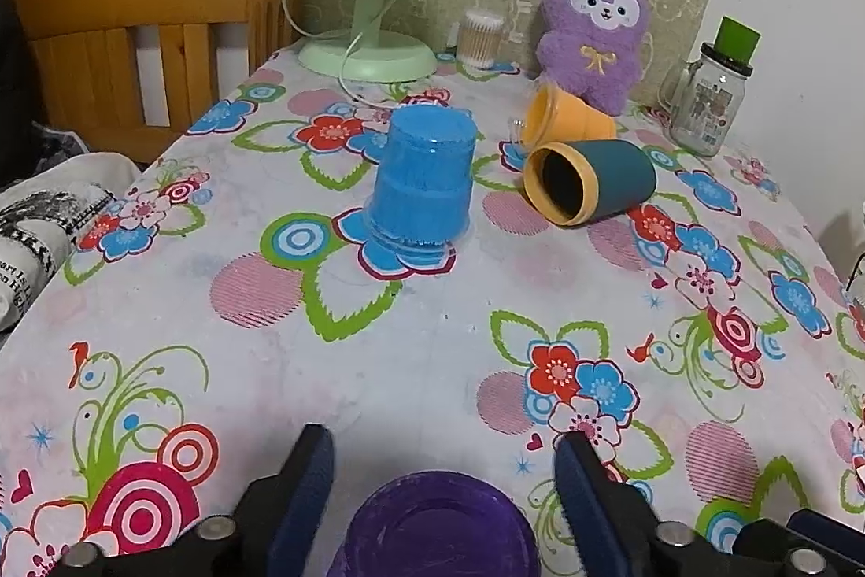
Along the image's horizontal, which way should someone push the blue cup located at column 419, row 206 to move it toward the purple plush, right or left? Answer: Right
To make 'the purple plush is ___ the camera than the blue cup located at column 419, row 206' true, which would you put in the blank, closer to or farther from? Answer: Farther from
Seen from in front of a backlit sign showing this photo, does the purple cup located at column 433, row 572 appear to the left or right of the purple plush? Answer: Left
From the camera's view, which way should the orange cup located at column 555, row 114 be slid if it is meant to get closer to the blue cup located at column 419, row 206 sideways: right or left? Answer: Left
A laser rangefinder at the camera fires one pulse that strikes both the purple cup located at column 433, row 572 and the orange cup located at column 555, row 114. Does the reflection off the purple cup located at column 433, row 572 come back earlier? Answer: Yes
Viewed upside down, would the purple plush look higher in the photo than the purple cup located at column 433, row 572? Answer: No
